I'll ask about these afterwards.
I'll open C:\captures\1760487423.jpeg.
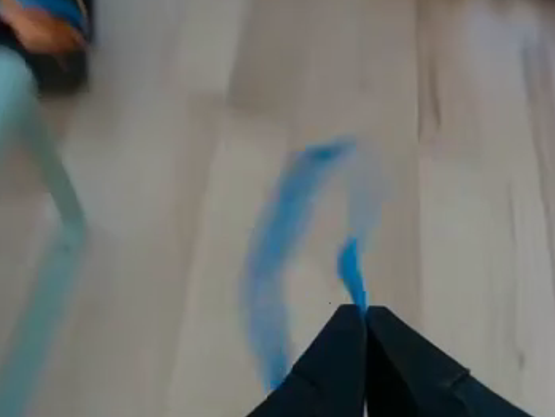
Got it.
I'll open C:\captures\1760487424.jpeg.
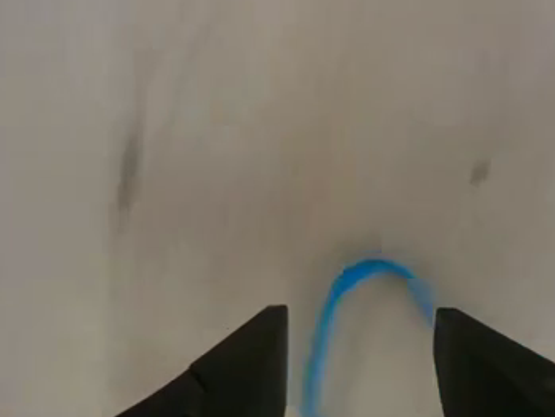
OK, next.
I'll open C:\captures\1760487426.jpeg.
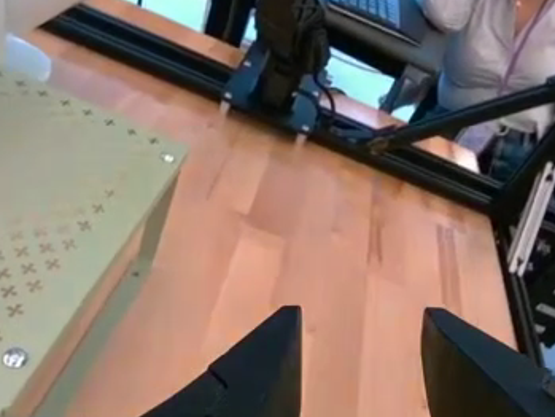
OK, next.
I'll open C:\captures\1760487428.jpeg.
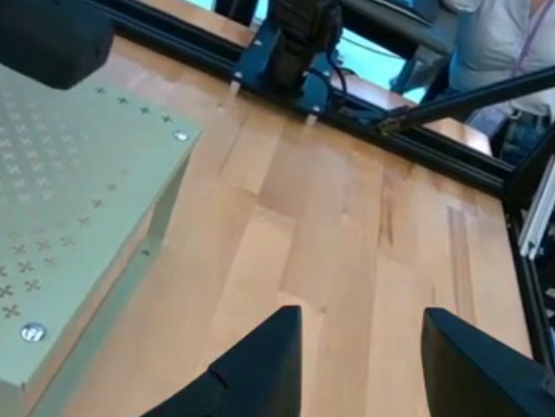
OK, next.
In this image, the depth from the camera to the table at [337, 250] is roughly 54 cm.
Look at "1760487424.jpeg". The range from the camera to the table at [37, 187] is 13 cm.
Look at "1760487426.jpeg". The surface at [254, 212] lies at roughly 57 cm from the camera.
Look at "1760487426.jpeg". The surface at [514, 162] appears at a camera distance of 112 cm.
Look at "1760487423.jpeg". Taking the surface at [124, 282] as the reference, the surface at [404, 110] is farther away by 9 cm.
